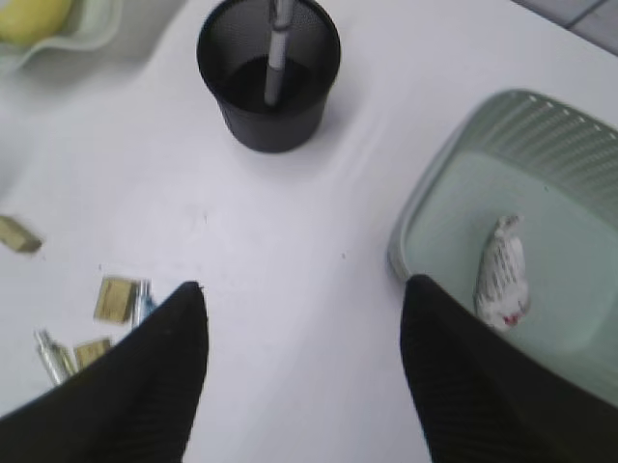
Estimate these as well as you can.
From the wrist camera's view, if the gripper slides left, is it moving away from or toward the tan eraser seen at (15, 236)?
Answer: toward
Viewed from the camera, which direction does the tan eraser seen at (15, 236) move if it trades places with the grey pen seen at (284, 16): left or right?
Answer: right
